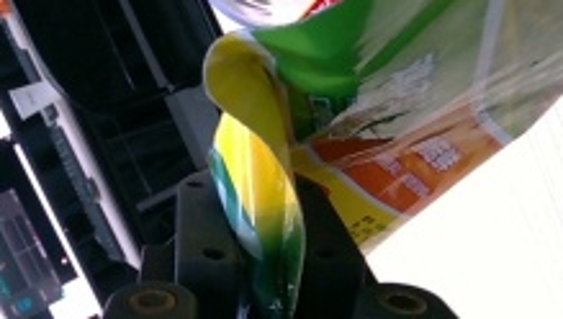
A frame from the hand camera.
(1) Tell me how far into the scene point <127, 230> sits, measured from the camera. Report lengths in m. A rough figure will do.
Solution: Roughly 1.30 meters.
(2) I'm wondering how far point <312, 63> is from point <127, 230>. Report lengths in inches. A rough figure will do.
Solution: My estimate is 50 inches.
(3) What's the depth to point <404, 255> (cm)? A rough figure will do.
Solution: Around 49 centimeters.
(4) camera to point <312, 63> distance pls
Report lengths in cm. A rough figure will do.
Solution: 10 centimeters or so.
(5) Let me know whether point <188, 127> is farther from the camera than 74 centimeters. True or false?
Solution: true
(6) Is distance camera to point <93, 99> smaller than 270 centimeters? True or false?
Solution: true
